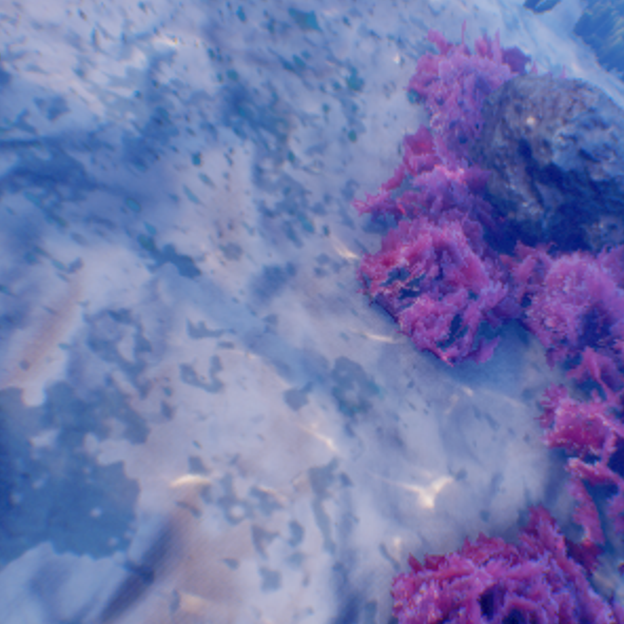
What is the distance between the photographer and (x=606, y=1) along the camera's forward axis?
9949 mm

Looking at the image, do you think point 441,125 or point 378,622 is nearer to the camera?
point 378,622

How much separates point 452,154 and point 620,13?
5.96 meters

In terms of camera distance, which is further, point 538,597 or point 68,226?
point 68,226

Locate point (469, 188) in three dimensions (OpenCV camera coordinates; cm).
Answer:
(154, -118, 631)

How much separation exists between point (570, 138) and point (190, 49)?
11.7 ft

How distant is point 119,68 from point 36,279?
89.6 inches

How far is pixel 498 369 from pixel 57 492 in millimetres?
3316

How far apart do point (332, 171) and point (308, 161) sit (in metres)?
0.23

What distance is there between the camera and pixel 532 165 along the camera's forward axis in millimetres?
5811

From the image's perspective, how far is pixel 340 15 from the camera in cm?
750

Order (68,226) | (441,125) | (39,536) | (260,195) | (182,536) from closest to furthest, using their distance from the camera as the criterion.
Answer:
(39,536)
(182,536)
(68,226)
(260,195)
(441,125)

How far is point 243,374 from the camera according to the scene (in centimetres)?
485

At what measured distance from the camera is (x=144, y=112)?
5.90m

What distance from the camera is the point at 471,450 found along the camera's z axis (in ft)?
16.5

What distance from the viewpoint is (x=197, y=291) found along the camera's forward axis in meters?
5.11

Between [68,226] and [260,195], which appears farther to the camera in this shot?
[260,195]

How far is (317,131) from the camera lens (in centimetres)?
649

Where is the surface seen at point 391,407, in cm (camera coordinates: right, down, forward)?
(63, 73, 504)

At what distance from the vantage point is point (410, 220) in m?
6.16

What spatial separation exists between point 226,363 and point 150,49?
3.15 m

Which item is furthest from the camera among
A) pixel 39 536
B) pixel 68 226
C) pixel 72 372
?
pixel 68 226

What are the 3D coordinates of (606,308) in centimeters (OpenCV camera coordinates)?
(258, -3, 552)
